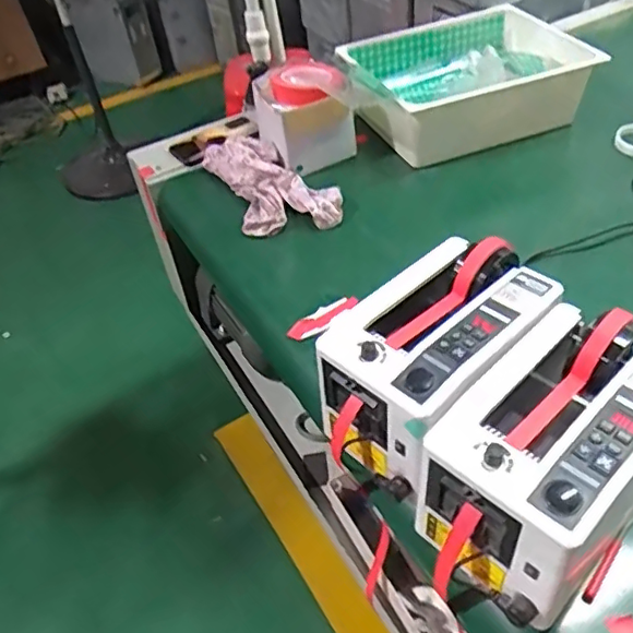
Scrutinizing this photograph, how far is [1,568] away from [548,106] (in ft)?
4.67

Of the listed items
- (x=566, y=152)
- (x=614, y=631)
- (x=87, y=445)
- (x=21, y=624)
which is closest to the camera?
(x=614, y=631)

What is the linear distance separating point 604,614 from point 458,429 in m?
0.20

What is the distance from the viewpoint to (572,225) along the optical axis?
87.3cm

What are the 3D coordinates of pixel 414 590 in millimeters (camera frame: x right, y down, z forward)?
(129, 364, 833)

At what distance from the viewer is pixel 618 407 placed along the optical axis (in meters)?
0.49

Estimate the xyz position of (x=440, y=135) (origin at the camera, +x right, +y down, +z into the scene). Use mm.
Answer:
(197, -288, 1002)

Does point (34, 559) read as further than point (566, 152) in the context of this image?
Yes

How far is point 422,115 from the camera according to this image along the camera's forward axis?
3.144 ft

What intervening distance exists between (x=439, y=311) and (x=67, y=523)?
1.11m

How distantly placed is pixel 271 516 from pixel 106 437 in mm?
468

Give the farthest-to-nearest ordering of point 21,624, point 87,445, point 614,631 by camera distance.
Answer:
point 87,445
point 21,624
point 614,631

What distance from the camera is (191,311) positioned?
133.3 cm

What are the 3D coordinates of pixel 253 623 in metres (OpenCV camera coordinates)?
(-0.136, 0.668, 1.366)

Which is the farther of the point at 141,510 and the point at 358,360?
the point at 141,510

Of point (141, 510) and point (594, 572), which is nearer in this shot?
point (594, 572)

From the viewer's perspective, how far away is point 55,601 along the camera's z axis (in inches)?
52.41

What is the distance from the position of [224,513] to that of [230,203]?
74.1cm

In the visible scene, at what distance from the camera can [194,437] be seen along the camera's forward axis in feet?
5.29

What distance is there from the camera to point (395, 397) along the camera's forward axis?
1.746 feet

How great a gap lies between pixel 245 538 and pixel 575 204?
0.97 meters

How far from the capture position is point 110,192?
2405mm

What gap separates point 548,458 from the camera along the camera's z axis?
463mm
